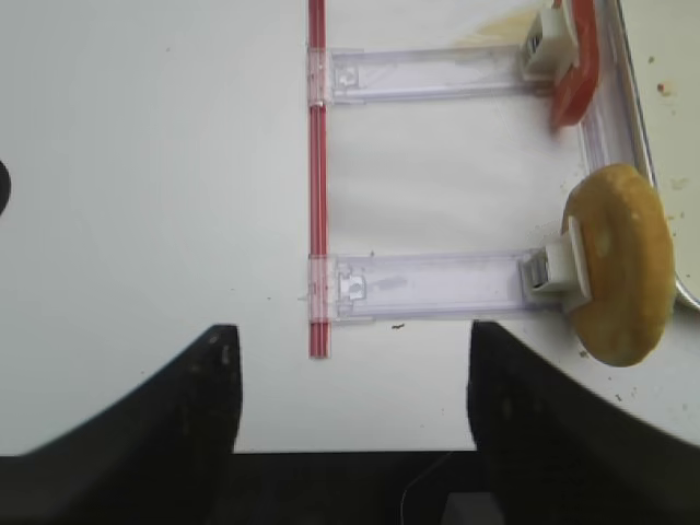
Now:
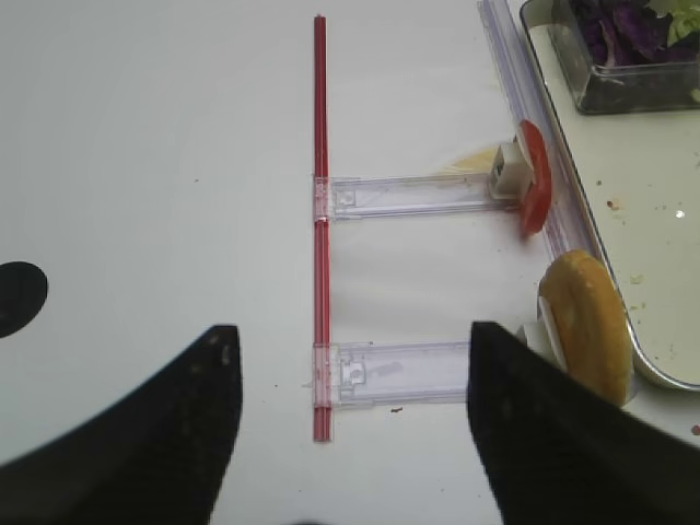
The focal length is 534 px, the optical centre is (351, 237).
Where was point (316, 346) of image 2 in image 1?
[312, 257]
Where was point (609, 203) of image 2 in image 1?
[660, 87]
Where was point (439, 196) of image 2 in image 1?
[457, 75]
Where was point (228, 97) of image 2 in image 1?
out of view
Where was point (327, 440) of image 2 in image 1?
[324, 356]
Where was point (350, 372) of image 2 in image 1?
[349, 286]
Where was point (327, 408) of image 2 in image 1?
[324, 323]
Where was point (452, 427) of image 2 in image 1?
[456, 345]
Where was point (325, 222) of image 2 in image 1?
[321, 108]
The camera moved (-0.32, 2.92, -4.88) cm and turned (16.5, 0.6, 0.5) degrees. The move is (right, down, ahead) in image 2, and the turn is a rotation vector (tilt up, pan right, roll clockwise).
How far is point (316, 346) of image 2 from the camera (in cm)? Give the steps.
Match in image 1: (312, 257)
Lens distortion: small
Without the rotation = (312, 257) rotated by (-16.5, -0.6, -0.5) degrees = (305, 418)
Shift in y = 418 - 346 = 72 px
Pixels from centre = 418 - 237 = 181 px
Depth = (focal length · move down - pixels from centre · move ahead) / shift = (534 · 2.92 - 181 · (-4.88)) / 72 = (1559.28 - (-883.28)) / 72 = 2442.56 / 72 = 33.9 cm
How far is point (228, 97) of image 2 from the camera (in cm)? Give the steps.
Match in image 1: out of view, so can't triangulate
Estimated depth ≈ 47.6 cm
